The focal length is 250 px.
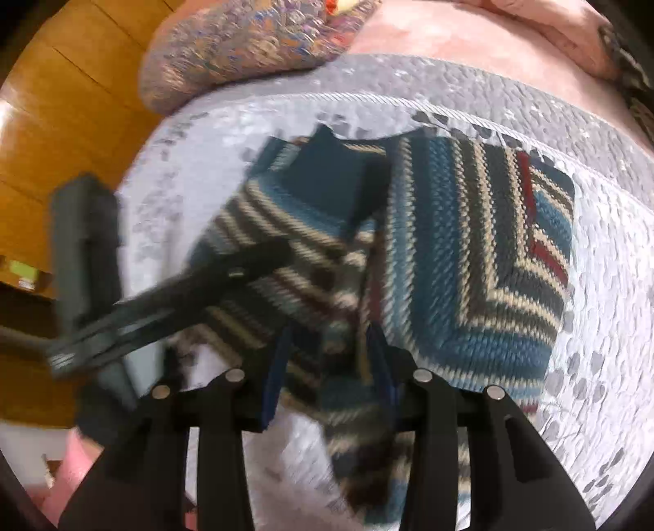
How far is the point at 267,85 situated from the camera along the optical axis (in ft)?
1.22

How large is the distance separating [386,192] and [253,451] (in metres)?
0.30

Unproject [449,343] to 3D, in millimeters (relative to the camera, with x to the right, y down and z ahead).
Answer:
(69, 43, 126)

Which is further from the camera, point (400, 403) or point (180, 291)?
point (180, 291)

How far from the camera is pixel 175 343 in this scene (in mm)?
272

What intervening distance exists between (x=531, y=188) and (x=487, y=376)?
13.6cm

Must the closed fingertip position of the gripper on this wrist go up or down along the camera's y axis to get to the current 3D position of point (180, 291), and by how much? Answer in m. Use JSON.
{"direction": "up", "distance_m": 0.027}

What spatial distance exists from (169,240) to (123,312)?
0.31 meters

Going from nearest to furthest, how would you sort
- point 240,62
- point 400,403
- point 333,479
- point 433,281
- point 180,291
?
point 400,403
point 180,291
point 433,281
point 333,479
point 240,62

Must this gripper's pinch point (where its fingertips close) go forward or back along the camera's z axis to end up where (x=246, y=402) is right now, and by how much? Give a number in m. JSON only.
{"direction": "back", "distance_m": 0.065}

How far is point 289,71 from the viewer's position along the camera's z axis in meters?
0.36

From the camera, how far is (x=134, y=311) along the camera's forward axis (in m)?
0.08

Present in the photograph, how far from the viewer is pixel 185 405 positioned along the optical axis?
6.0 cm

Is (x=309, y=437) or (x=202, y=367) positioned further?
(x=202, y=367)

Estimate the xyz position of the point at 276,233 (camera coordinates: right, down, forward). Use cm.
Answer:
(-4.9, -3.3, 23.5)

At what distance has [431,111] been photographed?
251 millimetres

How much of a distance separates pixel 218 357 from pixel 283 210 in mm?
176

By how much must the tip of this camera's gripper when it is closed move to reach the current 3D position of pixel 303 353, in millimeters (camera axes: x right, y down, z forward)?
(-22, 35, 70)

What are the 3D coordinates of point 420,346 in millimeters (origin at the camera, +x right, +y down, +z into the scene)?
(52, 44, 130)

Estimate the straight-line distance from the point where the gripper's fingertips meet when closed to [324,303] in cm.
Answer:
6.8

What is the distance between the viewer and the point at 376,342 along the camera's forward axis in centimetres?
10.0

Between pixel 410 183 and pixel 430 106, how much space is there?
0.629ft

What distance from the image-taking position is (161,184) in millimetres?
400

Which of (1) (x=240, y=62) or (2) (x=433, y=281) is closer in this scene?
(2) (x=433, y=281)

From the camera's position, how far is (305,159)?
0.790 feet

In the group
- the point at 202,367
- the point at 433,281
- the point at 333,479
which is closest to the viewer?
the point at 433,281

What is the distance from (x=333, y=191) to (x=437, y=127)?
0.516ft
